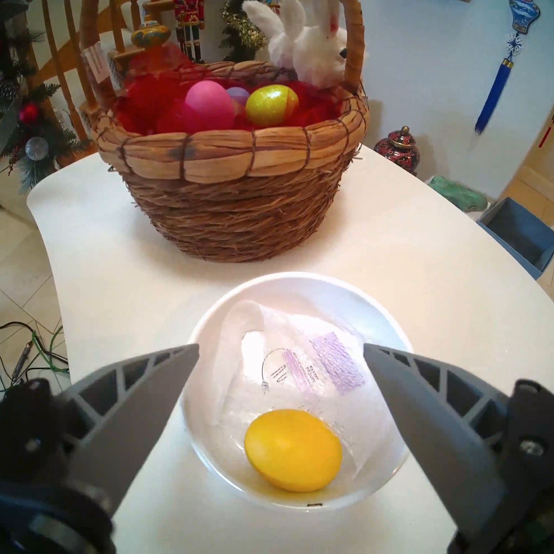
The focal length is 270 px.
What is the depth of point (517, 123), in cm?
91.2
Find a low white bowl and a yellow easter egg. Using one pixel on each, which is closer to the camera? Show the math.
Low white bowl: pixel (207, 321), depth ≈ 16.6 cm
Yellow easter egg: pixel (292, 448), depth ≈ 12.6 cm
Compare the depths: 12.6 < 16.6
Closer to the camera: yellow easter egg
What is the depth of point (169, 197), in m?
0.191
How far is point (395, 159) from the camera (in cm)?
114.4
